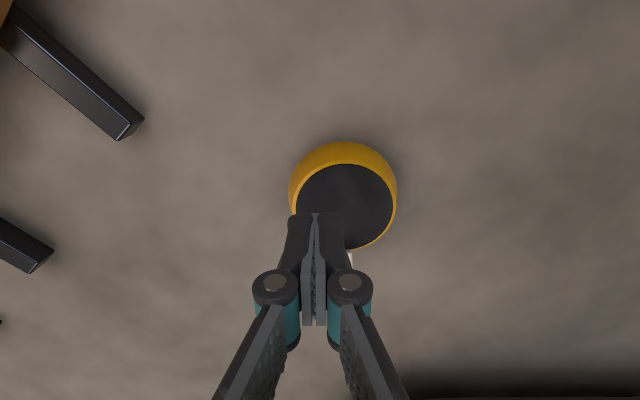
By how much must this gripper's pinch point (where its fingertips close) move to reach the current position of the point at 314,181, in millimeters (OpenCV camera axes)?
(-1, -35, 61)

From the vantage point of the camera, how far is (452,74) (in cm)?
19.0

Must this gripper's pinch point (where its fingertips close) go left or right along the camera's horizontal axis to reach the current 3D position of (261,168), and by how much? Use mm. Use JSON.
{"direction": "left", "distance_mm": 40}

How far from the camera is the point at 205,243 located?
249 mm

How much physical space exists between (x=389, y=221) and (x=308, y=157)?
71 millimetres

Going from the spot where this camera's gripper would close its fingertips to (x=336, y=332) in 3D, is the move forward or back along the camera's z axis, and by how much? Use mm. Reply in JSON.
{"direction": "back", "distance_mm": 34}

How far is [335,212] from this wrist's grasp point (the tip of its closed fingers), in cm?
7.4

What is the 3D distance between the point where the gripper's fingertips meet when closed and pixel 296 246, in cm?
2.0

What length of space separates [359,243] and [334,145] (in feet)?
0.234

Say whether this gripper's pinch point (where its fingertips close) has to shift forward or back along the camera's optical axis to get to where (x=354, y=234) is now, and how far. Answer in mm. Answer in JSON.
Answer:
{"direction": "forward", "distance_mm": 79}

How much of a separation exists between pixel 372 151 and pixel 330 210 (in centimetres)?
4.9

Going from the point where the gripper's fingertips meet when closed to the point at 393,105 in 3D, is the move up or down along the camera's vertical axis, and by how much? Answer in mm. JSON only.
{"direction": "up", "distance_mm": 84}

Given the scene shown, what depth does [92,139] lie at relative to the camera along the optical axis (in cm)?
20.9

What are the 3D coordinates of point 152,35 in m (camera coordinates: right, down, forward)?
(-0.099, -0.097, 0.180)

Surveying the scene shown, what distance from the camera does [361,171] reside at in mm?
192

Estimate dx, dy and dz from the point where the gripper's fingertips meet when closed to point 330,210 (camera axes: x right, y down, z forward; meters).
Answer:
(0.009, -0.016, 0.071)

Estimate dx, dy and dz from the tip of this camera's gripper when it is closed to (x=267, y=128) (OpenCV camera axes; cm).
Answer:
(-3.3, -7.1, 7.1)

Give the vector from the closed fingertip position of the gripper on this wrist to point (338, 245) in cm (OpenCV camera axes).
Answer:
(0.9, -0.5, -1.6)

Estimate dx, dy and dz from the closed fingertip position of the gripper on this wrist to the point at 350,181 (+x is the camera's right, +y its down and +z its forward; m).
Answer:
(0.022, -0.035, 0.061)

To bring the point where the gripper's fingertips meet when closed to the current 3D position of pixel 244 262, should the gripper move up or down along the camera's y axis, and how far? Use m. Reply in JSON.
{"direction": "down", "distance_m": 0.030}
